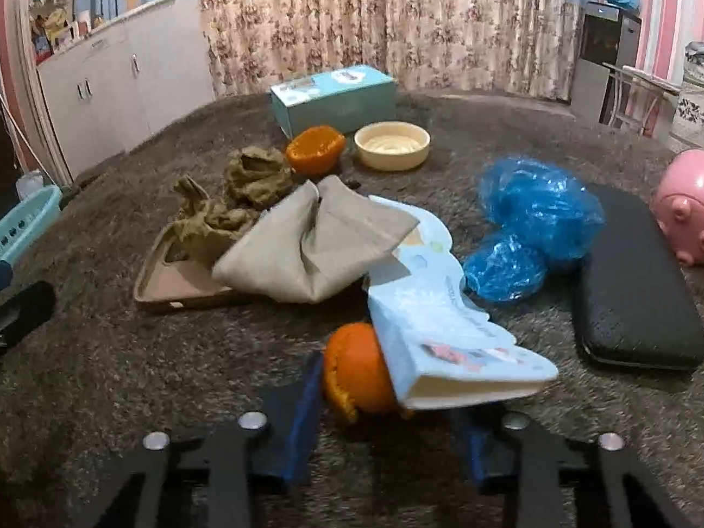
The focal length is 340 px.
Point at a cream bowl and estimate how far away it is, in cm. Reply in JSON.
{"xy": [391, 144], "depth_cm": 26.3}
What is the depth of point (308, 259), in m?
0.141
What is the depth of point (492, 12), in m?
1.794
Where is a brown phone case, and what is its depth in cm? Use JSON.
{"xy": [180, 283], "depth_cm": 16.8}
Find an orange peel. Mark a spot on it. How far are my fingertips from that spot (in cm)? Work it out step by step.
Where the fingertips would meet: pixel (383, 363), depth: about 12.9 cm
Orange peel: pixel (356, 375), depth: about 10.0 cm
Forward = object depth - fingertip depth = 10.0 - 12.9 = -2.9 cm
Right of the fingertips: about -0.9 cm
Down from the fingertips: about -0.4 cm
Total distance = sqrt(forward^2 + right^2 + down^2) = sqrt((-2.9)^2 + (-0.9)^2 + (-0.4)^2) = 3.1 cm
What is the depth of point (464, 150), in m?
0.271
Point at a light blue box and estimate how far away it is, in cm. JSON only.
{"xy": [334, 99], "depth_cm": 27.2}
